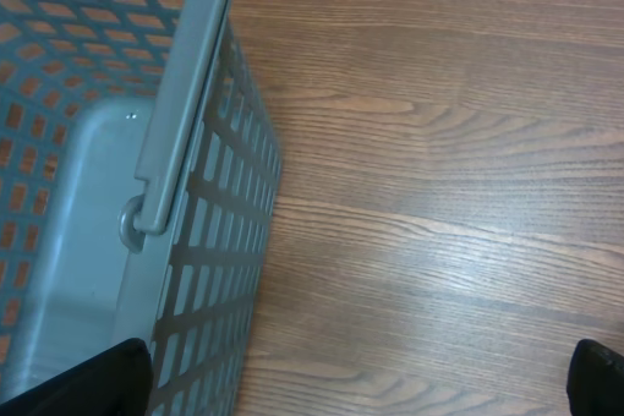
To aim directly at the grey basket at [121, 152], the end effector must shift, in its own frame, down.
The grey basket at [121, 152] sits 0.448 m from the gripper's fingertips.
